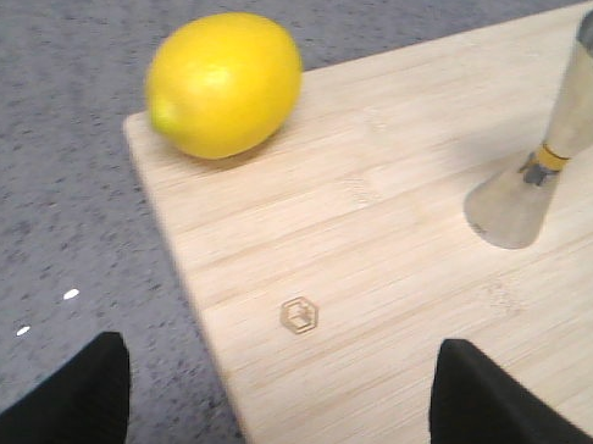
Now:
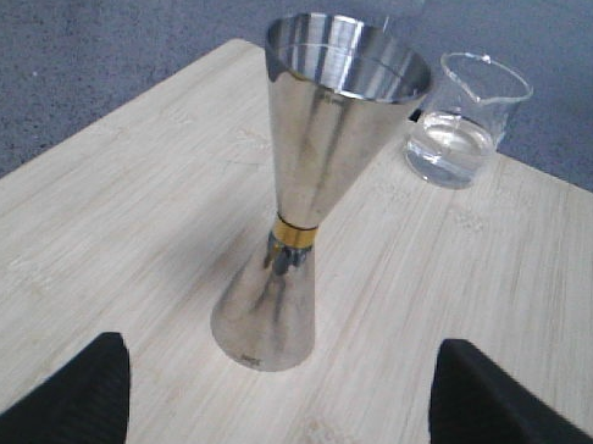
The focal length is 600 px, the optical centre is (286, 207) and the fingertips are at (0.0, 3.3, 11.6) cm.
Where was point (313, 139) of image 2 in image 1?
[577, 95]
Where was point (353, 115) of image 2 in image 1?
out of view
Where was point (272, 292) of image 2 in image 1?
[515, 191]
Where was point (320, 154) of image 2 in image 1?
[580, 106]
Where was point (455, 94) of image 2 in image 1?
out of view
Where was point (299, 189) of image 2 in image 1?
[560, 126]
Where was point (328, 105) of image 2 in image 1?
out of view
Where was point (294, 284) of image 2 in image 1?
[533, 193]
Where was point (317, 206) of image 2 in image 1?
[571, 144]
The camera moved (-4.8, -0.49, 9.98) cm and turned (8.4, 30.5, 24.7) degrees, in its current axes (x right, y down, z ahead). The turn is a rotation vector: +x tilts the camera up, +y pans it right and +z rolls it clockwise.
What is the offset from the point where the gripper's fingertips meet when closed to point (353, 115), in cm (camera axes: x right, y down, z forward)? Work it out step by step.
In image 1: out of view, so can't triangulate
Estimated depth ≈ 15.0 cm
Right of the camera = (x - centre x) × depth / focal length = (353 - 286) × 15.0 / 600 = 1.7 cm
Down from the camera = (y - centre y) × depth / focal length = (115 - 207) × 15.0 / 600 = -2.3 cm
From the fingertips = (right, down, depth) - fingertips = (1.7, -2.3, 15.0) - (0.0, 3.3, 11.6) = (1.7, -5.6, 3.4) cm
If I closed now, would that point be between the fingertips? no
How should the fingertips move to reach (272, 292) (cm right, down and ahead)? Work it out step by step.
In image 1: (515, 191)
Lens distortion: small
Corrected for the turn = (515, 191) rotated by (-8.4, -30.5, -24.7) degrees = (186, 255)
Parallax in x = 186 - 272 = -86 px
Pixels from centre = 186 - 286 = -100 px
Depth = (focal length × move right - pixels from centre × move ahead) / parallax = (600 × (-4.8) - (-100) × 9.98) / (-86) = (-2880 - (-998)) / (-86) = -1882 / (-86) = 21.9 cm
Right of the camera = (x - centre x) × depth / focal length = (272 - 286) × 21.9 / 600 = -0.5 cm
Down from the camera = (y - centre y) × depth / focal length = (292 - 207) × 21.9 / 600 = 3.1 cm
From the fingertips = (right, down, depth) - fingertips = (-0.5, 3.1, 21.9) - (0.0, 3.3, 11.6) = (-0.5, -0.2, 10.3) cm
If I closed now, would that point be between the fingertips? no
